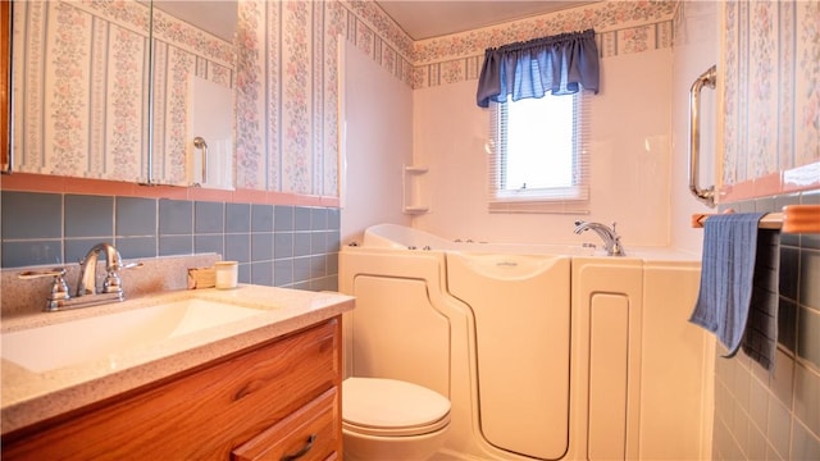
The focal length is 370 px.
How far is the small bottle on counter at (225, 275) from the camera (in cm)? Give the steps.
Opposite edges: (226, 260), (226, 289)
Real span ~ 9.1 cm
Span in pixels = 289 - 260 = 29 px
Depth = focal length * real span / span in pixels = 370 * 9.1 / 29 = 116.1 cm
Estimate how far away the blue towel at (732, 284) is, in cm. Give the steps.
Opposite edges: (745, 212), (724, 356)
Real span ~ 36.1 cm
Span in pixels = sqrt((745 - 724)**2 + (356 - 212)**2) = 146 px
Depth = focal length * real span / span in pixels = 370 * 36.1 / 146 = 91.5 cm
